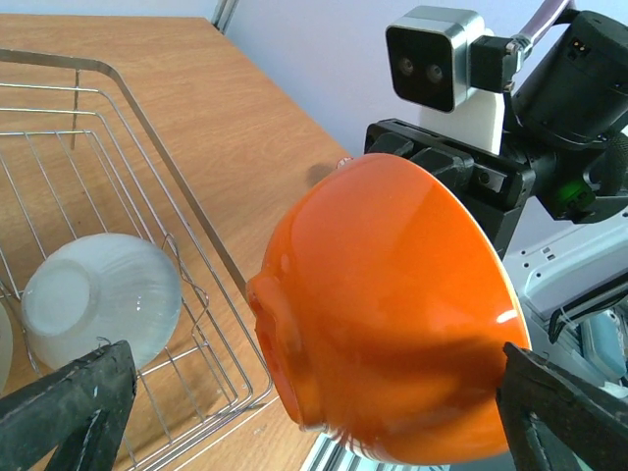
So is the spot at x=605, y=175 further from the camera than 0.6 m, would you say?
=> no
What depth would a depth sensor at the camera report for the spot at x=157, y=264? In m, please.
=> 0.304
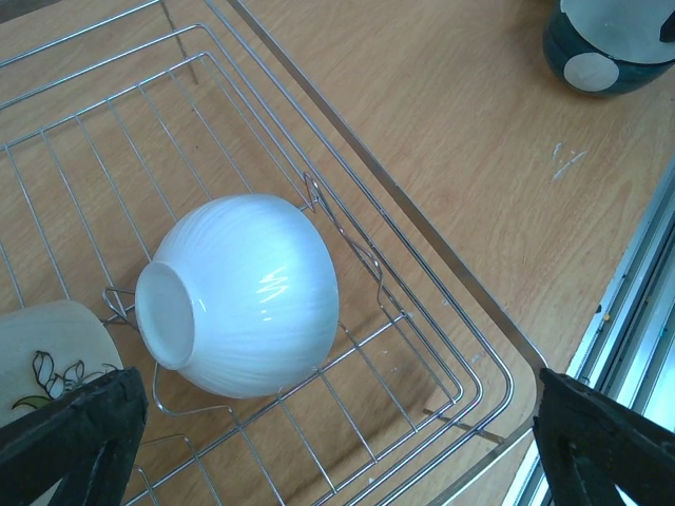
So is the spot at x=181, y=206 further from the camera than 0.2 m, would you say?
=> yes
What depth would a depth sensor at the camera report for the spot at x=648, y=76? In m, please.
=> 0.353
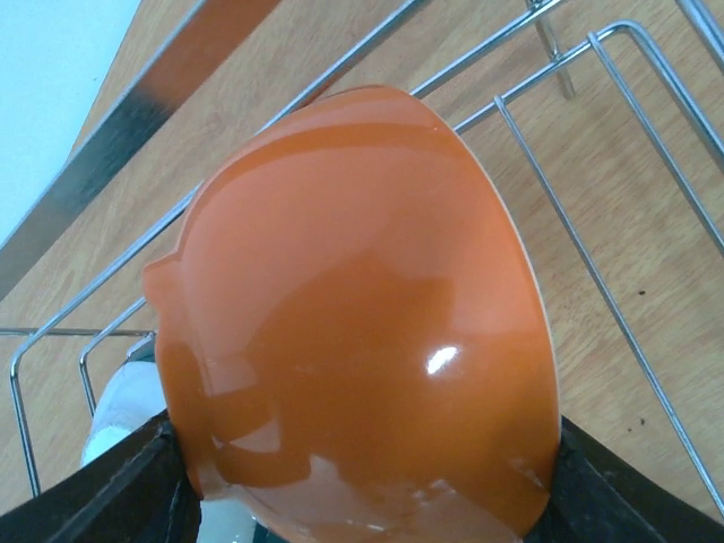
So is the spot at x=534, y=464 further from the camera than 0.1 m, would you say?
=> no
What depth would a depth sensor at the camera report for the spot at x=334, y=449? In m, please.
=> 0.071
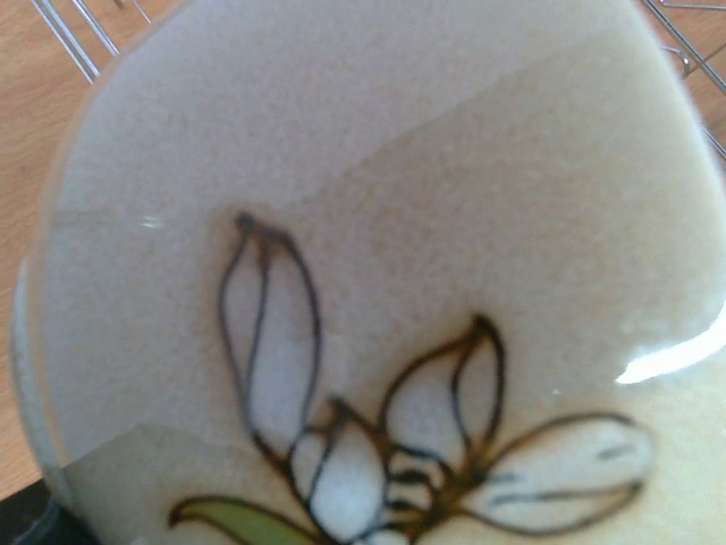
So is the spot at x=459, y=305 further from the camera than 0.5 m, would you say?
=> no
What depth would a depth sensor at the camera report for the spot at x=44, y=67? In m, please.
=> 0.296
